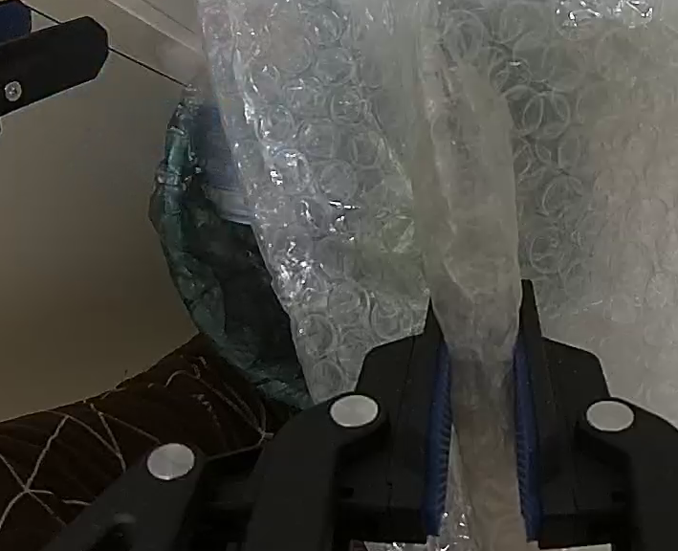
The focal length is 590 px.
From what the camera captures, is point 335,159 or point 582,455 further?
point 335,159

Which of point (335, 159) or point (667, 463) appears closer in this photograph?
point (667, 463)

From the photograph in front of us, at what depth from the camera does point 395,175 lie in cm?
13.0

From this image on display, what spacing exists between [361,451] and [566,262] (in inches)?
2.76

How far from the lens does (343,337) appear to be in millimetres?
142

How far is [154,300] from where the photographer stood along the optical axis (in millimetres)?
708

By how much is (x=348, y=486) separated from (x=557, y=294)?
0.240ft

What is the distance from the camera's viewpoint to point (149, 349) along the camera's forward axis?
717 mm

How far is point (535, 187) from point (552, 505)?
71mm

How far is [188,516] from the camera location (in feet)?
0.22

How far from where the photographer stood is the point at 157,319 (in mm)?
718

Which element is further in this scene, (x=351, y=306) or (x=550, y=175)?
(x=351, y=306)

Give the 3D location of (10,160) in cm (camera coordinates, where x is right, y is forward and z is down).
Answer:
(-29.5, 45.7, -8.2)

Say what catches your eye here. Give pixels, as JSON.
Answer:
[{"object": "bubble wrap", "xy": [521, 10]}]

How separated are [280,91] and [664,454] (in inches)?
4.45

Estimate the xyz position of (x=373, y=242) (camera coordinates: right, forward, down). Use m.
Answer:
(0.008, 0.136, -0.008)

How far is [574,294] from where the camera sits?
4.89 inches

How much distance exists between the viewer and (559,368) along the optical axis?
86mm
